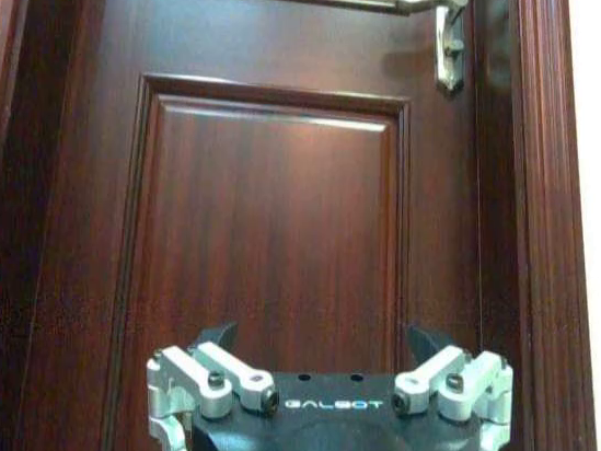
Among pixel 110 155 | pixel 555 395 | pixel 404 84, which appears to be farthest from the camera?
pixel 404 84

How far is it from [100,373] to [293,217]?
329mm

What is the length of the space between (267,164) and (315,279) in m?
0.156

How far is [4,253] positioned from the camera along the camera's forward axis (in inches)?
18.56

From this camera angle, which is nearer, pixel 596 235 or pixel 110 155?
pixel 596 235

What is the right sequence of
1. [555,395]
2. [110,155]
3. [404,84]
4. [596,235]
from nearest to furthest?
1. [555,395]
2. [596,235]
3. [110,155]
4. [404,84]

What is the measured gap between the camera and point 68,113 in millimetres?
559

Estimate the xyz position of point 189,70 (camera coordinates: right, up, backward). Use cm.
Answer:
(-17.9, 18.9, -58.0)

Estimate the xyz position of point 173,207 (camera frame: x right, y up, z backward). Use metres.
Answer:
(-0.195, 0.021, -0.555)

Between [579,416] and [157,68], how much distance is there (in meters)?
0.688

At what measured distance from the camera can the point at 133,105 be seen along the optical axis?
22.38 inches

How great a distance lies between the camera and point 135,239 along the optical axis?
0.547 meters

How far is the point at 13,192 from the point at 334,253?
446 mm

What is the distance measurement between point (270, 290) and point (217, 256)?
0.091m

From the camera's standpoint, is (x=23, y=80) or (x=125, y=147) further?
(x=125, y=147)

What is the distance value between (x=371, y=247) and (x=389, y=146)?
13.0 cm

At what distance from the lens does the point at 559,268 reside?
0.452 m

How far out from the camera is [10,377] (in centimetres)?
49.0

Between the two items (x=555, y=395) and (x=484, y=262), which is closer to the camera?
(x=555, y=395)

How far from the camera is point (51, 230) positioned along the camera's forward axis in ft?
1.763

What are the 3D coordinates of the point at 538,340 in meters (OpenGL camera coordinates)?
(0.298, -0.108, -0.445)

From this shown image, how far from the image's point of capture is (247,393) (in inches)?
5.22

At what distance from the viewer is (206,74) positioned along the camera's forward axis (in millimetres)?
581
